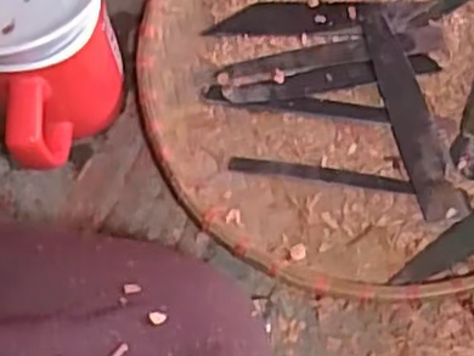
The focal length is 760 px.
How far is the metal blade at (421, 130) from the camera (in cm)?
44.9
